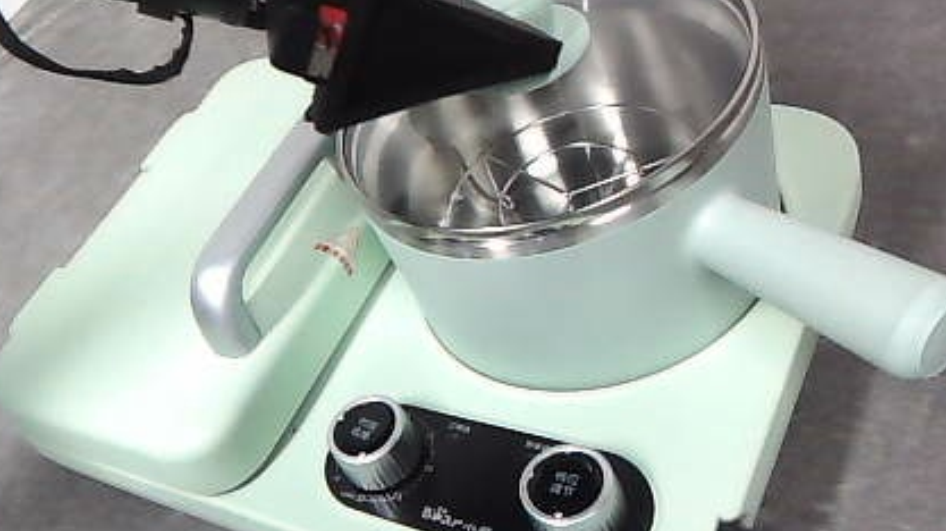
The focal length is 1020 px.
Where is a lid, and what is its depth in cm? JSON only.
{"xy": [518, 169], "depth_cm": 40.6}
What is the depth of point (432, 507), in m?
0.389
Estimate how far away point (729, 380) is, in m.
0.374
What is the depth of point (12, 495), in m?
0.571
